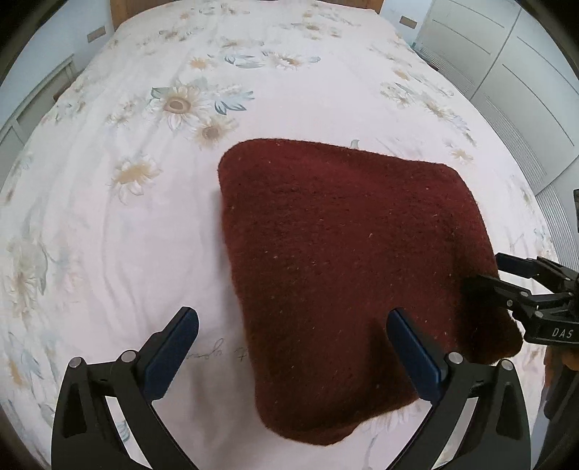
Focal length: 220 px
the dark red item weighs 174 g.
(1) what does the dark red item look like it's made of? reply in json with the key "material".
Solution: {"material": "fabric"}
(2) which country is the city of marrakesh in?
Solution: marrakesh is in morocco.
(3) What distance is the point located at (119, 223) from the camera at (inches)? Answer in JSON.
Solution: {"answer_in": 7.5}
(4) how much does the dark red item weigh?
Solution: 174 g
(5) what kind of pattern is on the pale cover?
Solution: it has a floral pattern with daisy-like flowers and some bluish leaves.
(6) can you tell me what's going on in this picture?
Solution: a dark red piece of fabric is lying crumpled on a pale flowered cover, with black gripper parts visible at the bottom and right edges.
(7) How much distance lies between the dark red knitted sweater located at (347, 274) and the point located at (119, 223), point to point (inches)? Answer in JSON.
Solution: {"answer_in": 9.1}
